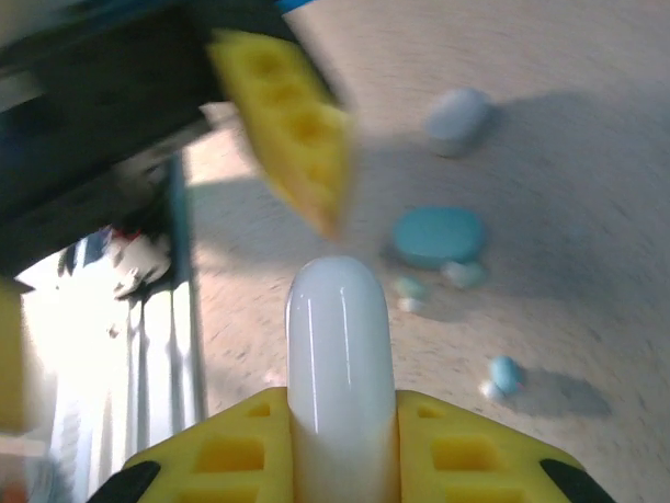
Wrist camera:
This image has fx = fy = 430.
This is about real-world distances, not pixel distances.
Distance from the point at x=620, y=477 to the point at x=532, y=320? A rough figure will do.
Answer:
roughly 0.09 m
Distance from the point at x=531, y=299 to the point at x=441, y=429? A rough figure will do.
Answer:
roughly 0.22 m
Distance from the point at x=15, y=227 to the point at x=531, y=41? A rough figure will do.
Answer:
roughly 0.42 m
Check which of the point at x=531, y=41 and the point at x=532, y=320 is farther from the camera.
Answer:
the point at x=531, y=41
